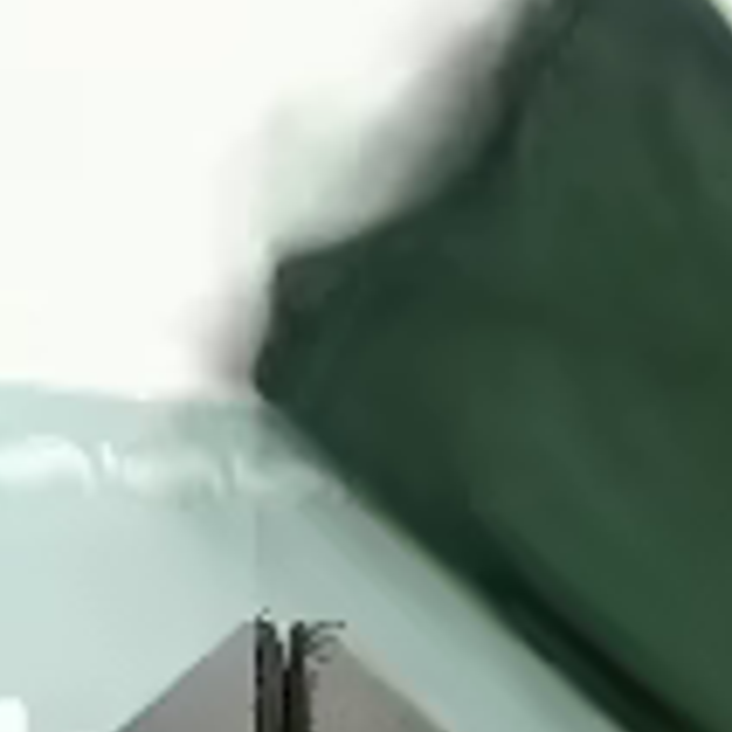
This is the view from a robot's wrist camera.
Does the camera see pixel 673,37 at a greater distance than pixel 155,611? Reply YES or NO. YES
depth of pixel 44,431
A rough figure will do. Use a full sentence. Pixel 44,431 has a depth from the camera of 38 centimetres.
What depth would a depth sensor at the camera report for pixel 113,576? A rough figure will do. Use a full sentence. The camera is separated from pixel 113,576 by 39 centimetres.
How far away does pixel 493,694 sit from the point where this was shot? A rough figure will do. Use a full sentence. The distance between the camera and pixel 493,694 comes out to 44 centimetres.
